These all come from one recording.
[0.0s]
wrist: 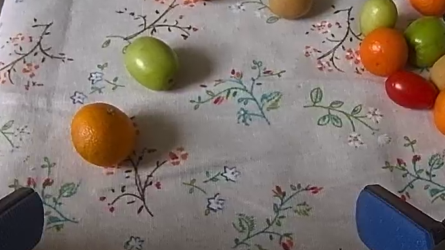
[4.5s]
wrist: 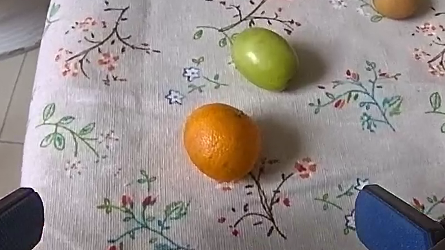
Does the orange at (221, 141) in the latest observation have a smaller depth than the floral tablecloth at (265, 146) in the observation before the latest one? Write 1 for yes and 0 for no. 1
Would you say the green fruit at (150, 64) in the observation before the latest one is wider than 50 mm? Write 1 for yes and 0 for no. 0
